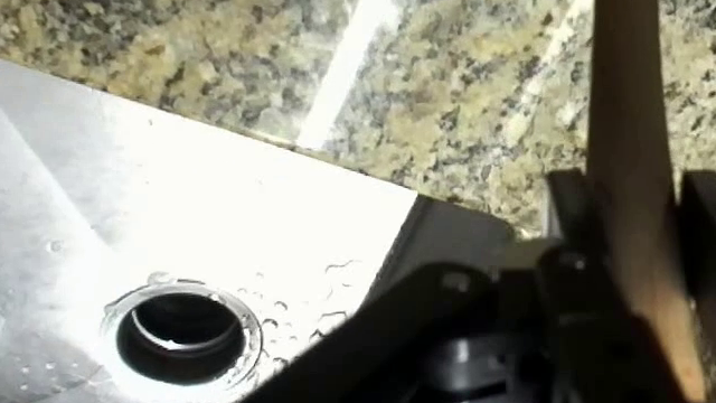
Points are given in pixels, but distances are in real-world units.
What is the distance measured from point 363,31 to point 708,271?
249 mm

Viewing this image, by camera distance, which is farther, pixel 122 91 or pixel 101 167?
pixel 101 167

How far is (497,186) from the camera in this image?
0.409 meters

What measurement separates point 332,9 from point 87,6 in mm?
97

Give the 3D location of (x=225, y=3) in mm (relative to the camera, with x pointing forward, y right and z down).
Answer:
(352, -54, -83)

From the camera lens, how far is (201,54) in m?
0.363

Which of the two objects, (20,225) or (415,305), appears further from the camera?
(20,225)

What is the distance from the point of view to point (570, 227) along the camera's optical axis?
138 millimetres

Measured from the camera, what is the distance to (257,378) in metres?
0.675

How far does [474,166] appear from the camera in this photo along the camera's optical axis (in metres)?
0.403

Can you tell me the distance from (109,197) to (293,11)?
0.889 ft

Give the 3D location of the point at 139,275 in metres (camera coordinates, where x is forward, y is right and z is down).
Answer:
(0.614, -0.150, 0.051)

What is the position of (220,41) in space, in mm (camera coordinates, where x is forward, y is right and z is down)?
(361, -57, -68)

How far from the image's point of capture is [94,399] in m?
0.672

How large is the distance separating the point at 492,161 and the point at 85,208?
30.3 centimetres

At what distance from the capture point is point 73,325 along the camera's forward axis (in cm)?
63.2

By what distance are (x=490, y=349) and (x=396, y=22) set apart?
0.261m

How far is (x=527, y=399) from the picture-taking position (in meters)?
0.124

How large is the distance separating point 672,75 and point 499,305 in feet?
0.983

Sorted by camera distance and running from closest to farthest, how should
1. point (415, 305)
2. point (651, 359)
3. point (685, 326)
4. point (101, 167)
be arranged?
point (651, 359)
point (415, 305)
point (685, 326)
point (101, 167)

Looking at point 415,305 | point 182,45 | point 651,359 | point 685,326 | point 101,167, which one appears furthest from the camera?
point 101,167

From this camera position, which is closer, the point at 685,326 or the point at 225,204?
the point at 685,326

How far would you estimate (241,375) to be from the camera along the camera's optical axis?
2.205ft
